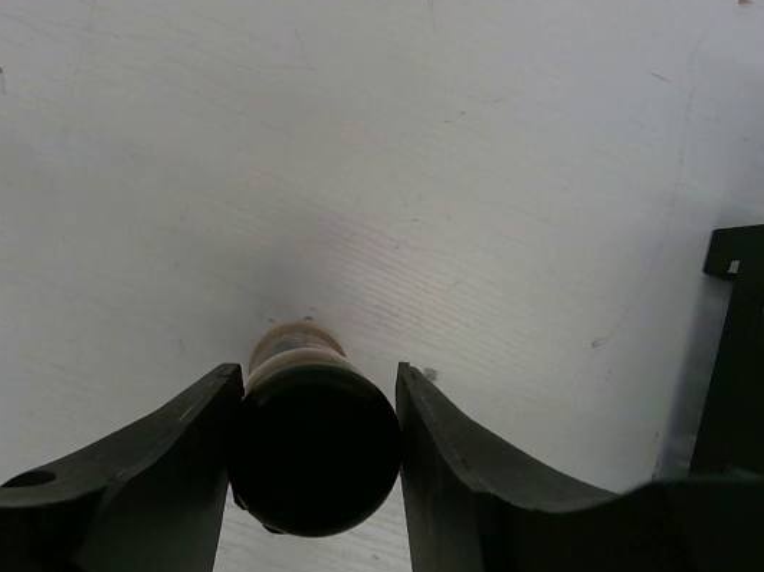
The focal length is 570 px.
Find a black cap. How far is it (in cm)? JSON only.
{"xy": [317, 434], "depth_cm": 12.7}
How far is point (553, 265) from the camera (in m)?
0.235
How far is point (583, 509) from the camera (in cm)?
4.2
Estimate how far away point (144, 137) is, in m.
0.219
